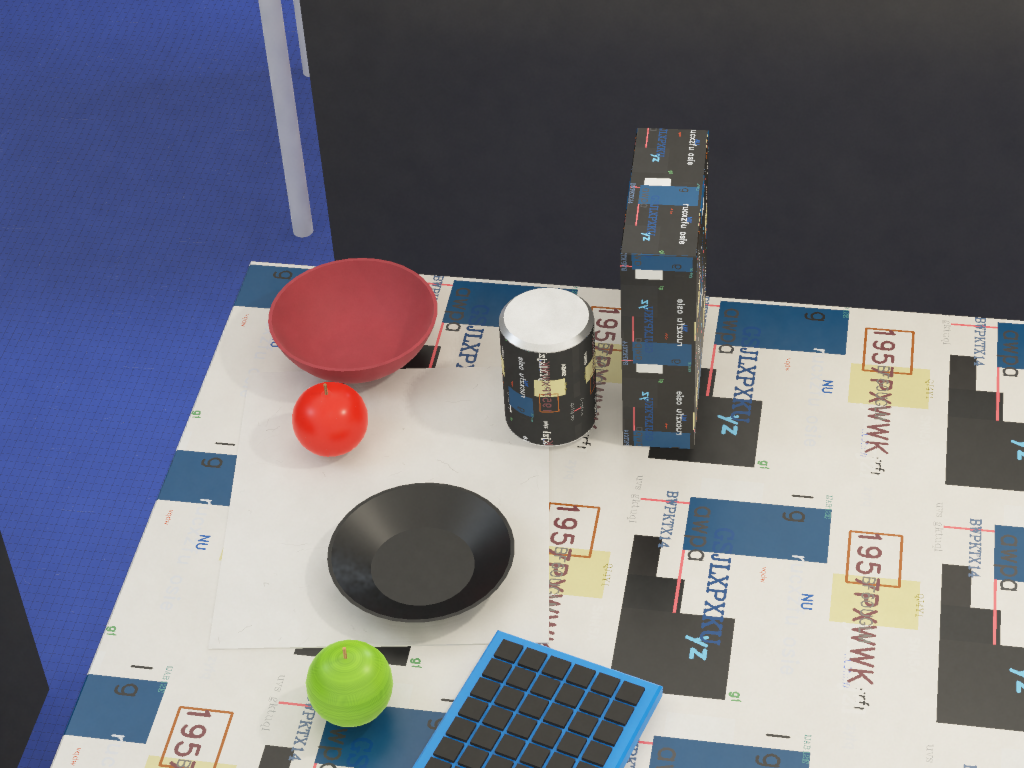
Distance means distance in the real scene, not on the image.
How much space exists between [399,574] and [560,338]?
0.22 meters

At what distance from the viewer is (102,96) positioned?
10.676ft

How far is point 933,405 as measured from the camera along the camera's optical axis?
1736 mm

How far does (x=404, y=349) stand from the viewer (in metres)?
1.80

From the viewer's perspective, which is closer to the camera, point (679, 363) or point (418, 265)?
point (679, 363)

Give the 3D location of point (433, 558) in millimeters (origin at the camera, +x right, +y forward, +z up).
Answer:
(-59, 1634, -132)

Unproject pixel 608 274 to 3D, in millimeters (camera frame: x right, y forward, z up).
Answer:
(99, 2203, 112)

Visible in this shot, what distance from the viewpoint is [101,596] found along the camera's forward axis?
8.287 feet

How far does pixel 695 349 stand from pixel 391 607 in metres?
0.30

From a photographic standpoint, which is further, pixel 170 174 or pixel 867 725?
pixel 170 174

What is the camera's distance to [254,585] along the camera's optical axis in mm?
1628

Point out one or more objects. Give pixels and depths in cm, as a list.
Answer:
- plate (421, 552): 163.9 cm
- can (548, 366): 165.5 cm

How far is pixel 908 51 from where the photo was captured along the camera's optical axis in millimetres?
1958

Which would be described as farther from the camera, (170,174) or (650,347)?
(170,174)

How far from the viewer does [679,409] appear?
168.3cm

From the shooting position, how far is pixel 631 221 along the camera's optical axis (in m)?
1.61

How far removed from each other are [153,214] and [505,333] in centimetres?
148.3

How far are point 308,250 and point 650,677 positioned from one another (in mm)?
1521
